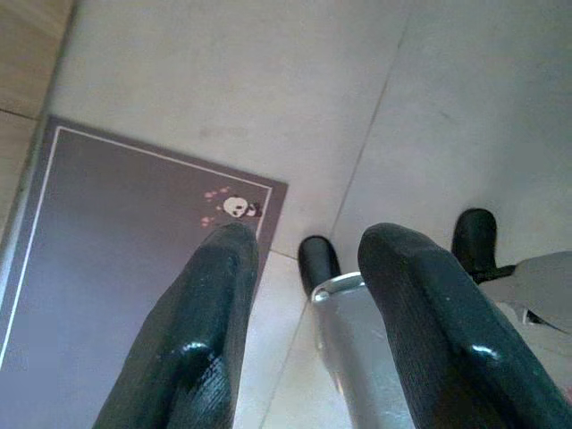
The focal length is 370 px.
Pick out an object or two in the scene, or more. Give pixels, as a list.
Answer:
- dark panda-print mat [115,240]

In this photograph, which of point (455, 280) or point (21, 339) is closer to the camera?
point (455, 280)

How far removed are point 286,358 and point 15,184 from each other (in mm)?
588

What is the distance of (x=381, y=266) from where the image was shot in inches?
3.50

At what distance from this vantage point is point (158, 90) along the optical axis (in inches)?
26.30

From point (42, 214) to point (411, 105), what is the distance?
0.735 meters

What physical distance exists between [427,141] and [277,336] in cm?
46.4

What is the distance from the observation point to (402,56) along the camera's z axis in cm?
64.1

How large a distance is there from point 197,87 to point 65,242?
1.310 ft

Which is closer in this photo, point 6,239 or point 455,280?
point 455,280

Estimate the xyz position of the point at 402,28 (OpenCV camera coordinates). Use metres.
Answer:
(0.203, -0.334, 0.639)

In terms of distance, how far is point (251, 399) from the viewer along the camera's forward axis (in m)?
0.711

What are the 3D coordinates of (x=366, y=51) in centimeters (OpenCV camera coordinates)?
(14.0, -29.4, 64.4)

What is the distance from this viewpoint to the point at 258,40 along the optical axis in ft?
2.151

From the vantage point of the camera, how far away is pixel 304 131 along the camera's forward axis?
2.159 feet

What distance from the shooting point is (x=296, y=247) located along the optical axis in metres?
0.674

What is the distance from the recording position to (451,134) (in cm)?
64.2
